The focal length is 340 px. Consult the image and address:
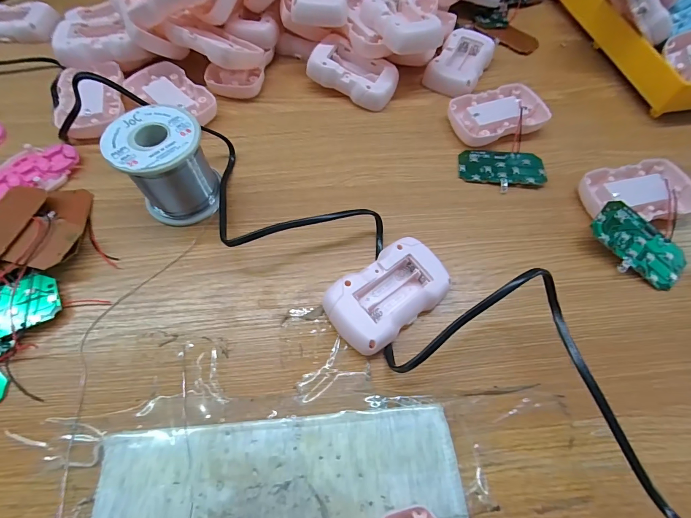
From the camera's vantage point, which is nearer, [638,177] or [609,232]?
[609,232]

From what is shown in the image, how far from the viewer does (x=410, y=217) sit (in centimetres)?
27.5

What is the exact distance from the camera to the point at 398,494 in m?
0.18

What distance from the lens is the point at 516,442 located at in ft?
0.67

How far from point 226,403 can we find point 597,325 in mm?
259

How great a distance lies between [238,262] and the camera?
254 millimetres

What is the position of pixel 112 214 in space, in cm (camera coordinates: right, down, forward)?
(-18.8, -3.6, 27.1)

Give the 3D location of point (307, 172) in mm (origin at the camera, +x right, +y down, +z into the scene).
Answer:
(-34, -77, 296)

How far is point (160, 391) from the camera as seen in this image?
211 millimetres

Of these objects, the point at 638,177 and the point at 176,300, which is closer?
the point at 176,300

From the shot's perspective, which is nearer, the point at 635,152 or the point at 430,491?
the point at 430,491

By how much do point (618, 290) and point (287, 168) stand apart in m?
0.28

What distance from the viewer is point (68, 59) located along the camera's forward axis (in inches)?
12.72

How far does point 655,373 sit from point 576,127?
23.1 cm

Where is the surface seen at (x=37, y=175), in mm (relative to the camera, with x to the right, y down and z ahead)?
(-255, -69, 278)

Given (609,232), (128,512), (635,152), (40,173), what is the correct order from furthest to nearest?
(635,152) → (40,173) → (609,232) → (128,512)

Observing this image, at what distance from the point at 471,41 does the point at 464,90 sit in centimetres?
6.7

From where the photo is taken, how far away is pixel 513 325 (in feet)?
0.79

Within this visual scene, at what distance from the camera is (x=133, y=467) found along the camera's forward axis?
0.19 meters

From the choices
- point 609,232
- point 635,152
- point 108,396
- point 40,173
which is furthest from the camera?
point 635,152

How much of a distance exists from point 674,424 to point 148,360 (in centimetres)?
33.6

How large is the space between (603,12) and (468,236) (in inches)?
12.73

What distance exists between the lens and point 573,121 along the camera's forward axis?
0.33 metres
